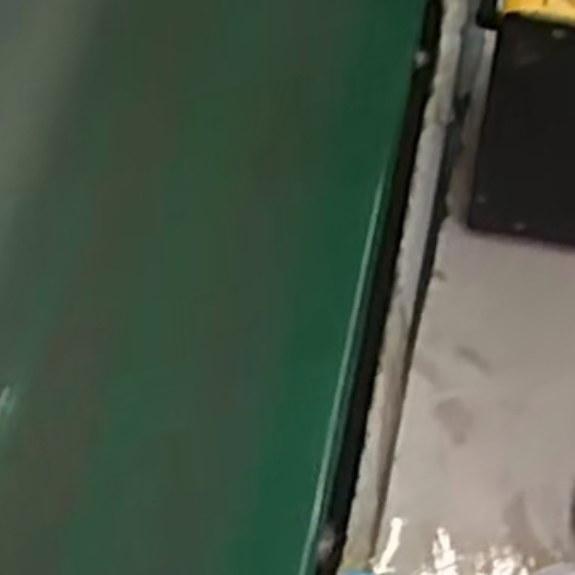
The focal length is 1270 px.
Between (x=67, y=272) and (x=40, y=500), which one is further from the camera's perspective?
(x=67, y=272)

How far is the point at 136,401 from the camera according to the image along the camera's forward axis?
57.3cm

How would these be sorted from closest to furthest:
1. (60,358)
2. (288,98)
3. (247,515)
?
(247,515), (60,358), (288,98)

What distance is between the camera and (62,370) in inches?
23.19

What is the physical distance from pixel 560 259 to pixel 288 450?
15.9cm

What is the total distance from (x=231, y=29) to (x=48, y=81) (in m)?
0.101

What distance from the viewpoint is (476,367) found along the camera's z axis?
56.7 cm

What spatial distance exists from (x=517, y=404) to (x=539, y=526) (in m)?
0.056

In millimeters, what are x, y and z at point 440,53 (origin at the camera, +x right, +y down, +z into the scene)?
(82, -124, 689)

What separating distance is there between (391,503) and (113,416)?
0.430 ft

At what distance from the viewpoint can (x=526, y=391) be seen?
55.9 cm

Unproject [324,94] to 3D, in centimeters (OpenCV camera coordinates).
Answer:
(2.0, -10.1, 68.0)

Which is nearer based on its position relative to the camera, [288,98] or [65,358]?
[65,358]

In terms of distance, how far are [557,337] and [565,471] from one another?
0.226ft

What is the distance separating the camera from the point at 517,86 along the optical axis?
512 mm

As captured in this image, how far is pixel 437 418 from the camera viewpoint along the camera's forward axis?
553 mm

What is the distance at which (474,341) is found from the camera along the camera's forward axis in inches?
22.59

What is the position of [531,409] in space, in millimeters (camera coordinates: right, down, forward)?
(107, 54, 553)

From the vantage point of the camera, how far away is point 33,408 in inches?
22.97

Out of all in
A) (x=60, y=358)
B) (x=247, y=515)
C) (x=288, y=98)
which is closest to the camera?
(x=247, y=515)

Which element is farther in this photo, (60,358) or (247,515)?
(60,358)

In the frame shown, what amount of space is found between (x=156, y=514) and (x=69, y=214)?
170 mm

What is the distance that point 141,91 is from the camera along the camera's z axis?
26.56 inches
